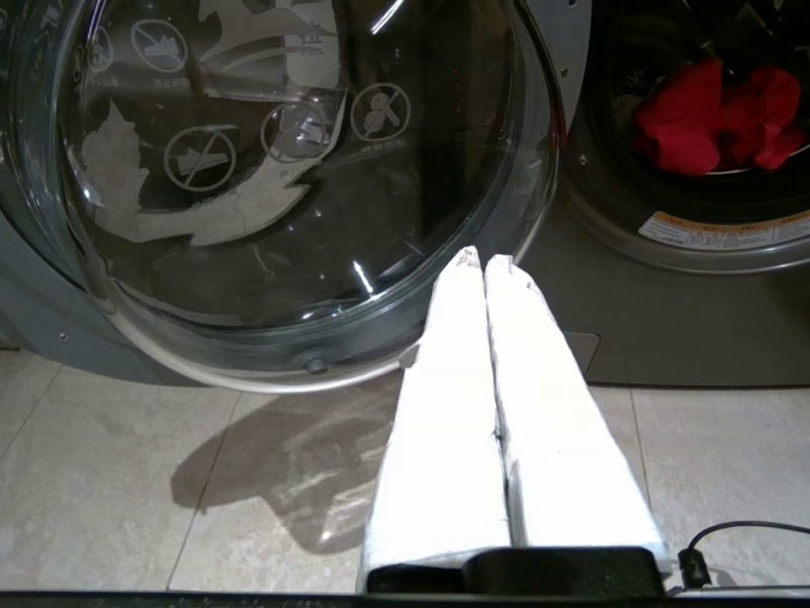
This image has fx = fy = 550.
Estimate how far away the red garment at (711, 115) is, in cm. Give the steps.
Actual size: about 20.9 cm
Edges: (637, 122), (796, 109)
Size in the image = sqrt((796 - 637)^2 + (122 - 109)^2) = 160 px
Depth = focal length * actual size / size in the image = 550 * 20.9 / 160 = 71.8 cm
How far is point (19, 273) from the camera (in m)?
0.398
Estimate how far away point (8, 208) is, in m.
0.365
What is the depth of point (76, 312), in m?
0.437
